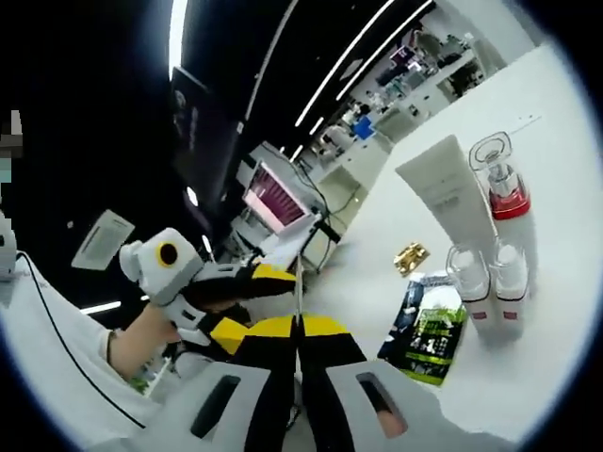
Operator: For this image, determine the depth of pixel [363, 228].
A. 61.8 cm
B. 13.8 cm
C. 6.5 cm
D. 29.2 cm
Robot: A
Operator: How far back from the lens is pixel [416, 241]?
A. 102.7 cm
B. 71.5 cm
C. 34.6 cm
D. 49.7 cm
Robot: C
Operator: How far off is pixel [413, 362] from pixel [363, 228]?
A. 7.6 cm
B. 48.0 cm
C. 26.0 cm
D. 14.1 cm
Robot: B
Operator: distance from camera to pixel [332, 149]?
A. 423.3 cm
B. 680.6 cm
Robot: A
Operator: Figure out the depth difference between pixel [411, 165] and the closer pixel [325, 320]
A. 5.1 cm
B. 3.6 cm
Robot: B
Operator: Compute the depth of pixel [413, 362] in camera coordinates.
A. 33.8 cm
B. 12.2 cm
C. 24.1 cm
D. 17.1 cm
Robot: D
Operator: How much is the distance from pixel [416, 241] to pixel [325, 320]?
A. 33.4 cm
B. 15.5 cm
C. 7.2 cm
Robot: A
